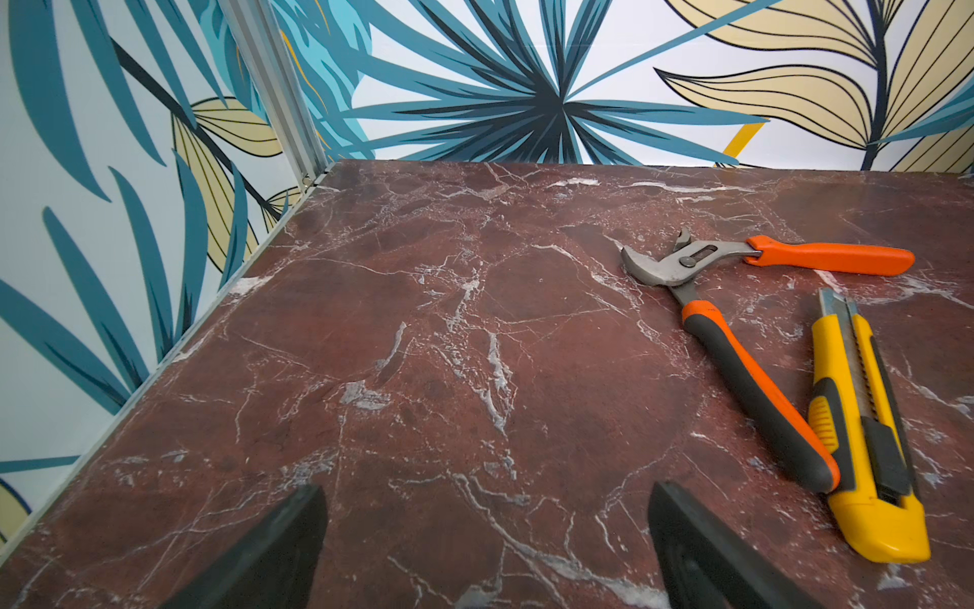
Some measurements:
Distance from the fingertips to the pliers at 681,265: 229 millimetres.
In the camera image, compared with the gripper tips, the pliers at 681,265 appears higher.
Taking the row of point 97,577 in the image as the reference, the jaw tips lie above it.
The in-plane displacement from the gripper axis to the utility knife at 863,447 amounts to 179 millimetres to the right and 42 millimetres down.
